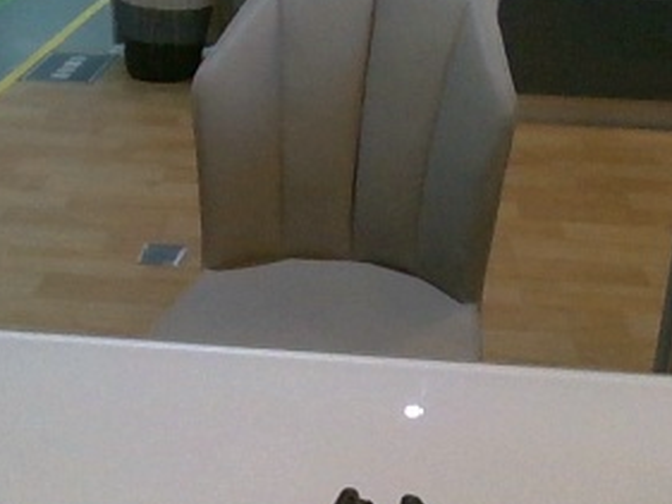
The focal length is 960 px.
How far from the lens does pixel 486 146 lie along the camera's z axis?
4.066ft

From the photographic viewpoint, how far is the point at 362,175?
1.370m

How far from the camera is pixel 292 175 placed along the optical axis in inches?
54.05

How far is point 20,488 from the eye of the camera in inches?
24.80
